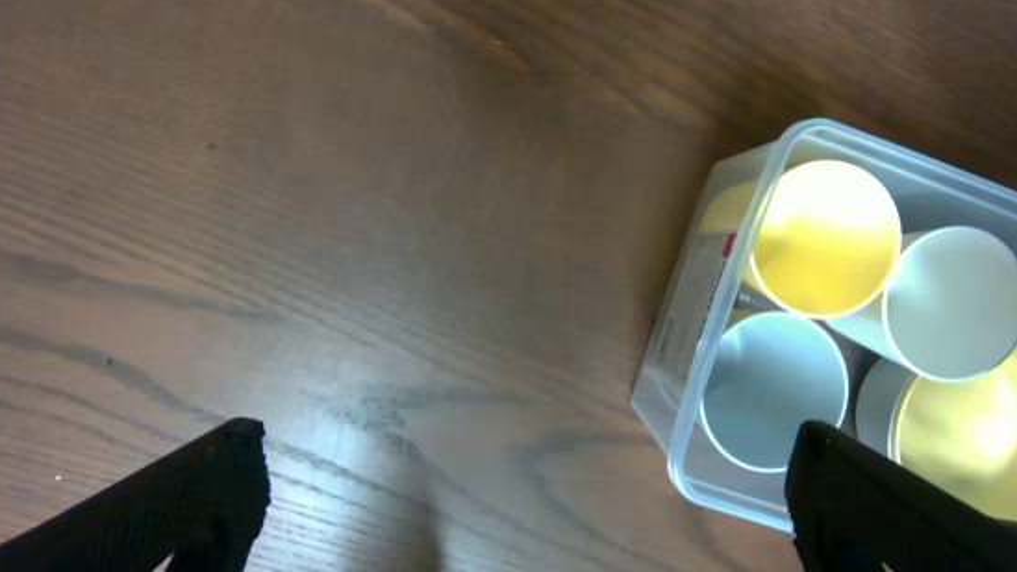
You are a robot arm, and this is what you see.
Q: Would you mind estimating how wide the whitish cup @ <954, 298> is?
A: About 8.1 cm.
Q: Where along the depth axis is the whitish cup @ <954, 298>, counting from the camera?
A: About 29.6 cm.
